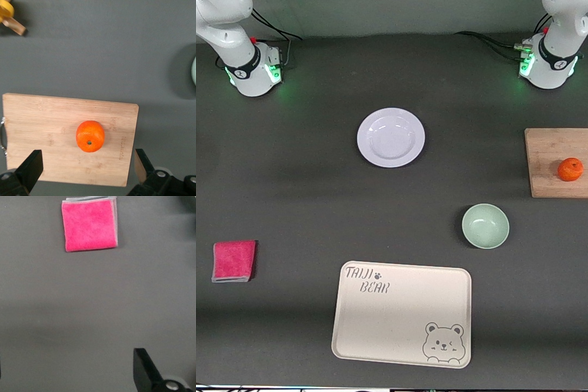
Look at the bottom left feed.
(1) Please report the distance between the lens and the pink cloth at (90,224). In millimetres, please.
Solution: 520 millimetres.
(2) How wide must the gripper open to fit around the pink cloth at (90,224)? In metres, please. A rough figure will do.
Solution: 0.12 metres.
